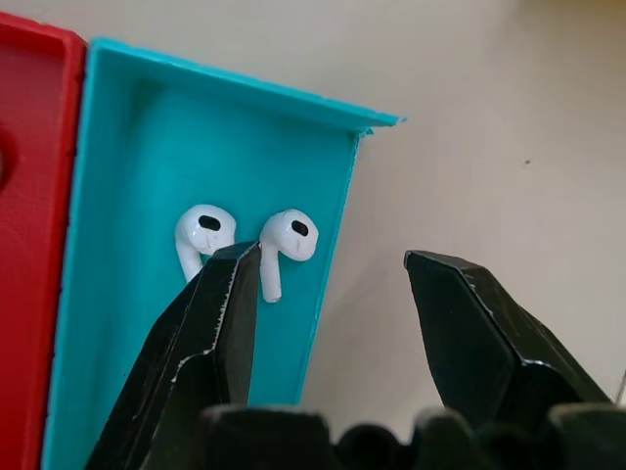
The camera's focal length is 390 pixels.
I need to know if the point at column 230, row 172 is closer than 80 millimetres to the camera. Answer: no
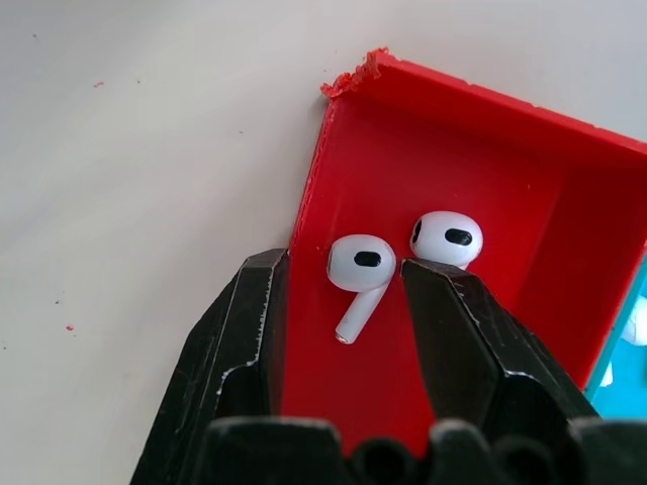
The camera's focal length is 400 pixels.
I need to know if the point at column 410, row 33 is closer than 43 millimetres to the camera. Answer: no
